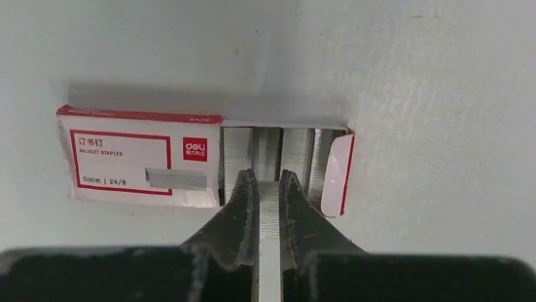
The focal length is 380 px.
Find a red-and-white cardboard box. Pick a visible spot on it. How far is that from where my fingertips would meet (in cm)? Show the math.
Where the fingertips would meet: pixel (271, 179), depth ≈ 14.9 cm
Red-and-white cardboard box: pixel (132, 158), depth ≈ 15.2 cm
Ahead = object depth - fingertip depth = 15.2 - 14.9 = 0.3 cm
Right of the fingertips ≈ -5.6 cm
Down from the fingertips ≈ -0.8 cm
Straight-line distance = √(ahead² + right² + down²) = √(0.3² + (-5.6)² + (-0.8)²) = 5.7 cm
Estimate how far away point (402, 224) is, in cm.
17.2
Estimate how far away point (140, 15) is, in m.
0.15
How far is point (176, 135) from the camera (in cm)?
14.9
